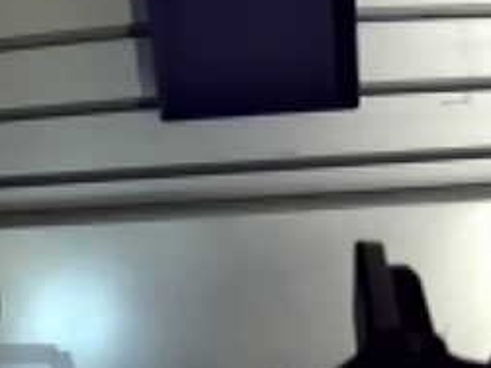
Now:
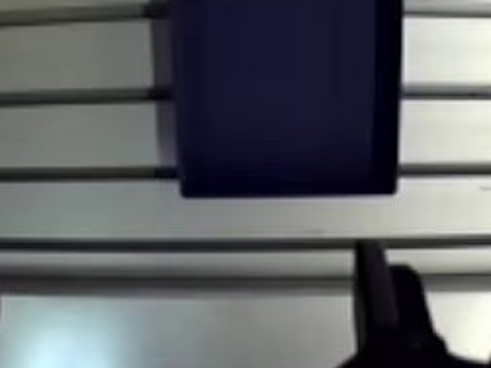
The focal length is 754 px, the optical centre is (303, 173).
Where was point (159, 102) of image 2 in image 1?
[137, 39]
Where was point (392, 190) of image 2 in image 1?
[355, 107]
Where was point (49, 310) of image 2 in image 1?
[48, 241]
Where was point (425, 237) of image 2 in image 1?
[392, 153]
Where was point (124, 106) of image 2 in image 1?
[106, 44]
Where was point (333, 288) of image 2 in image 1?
[309, 205]
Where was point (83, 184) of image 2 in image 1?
[72, 120]
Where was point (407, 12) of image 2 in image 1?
out of view
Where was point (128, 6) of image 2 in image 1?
out of view
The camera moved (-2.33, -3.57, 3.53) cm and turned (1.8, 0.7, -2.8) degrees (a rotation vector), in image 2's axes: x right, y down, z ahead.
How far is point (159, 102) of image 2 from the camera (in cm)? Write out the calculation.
Same point in image 1: (137, 39)
Lens distortion: too large to triangulate
Depth ≈ 44.1 cm
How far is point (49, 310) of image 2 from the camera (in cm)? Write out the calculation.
Same point in image 1: (48, 241)
Lens distortion: too large to triangulate
Depth ≈ 47.8 cm
